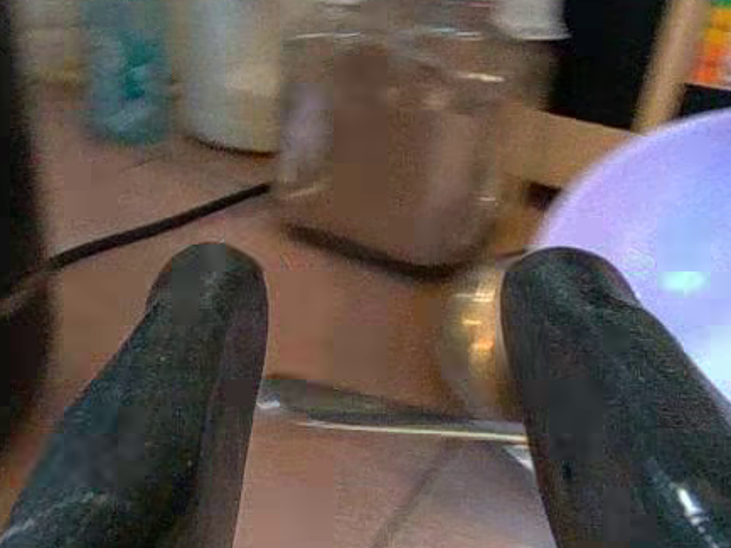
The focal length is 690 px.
what depth is the spoon at pixel (368, 415) at
I need it in m.
approximately 0.222 m
Camera distance of point (649, 100) in m?
approximately 0.371 m
Determine the additional camera distance of point (479, 231) over point (489, 10). I need it in m.
approximately 0.048 m
Say the depth of point (389, 68). I need it in m.
approximately 0.292 m
How far off is point (128, 12) from whoever took this picture in m?
approximately 0.417 m
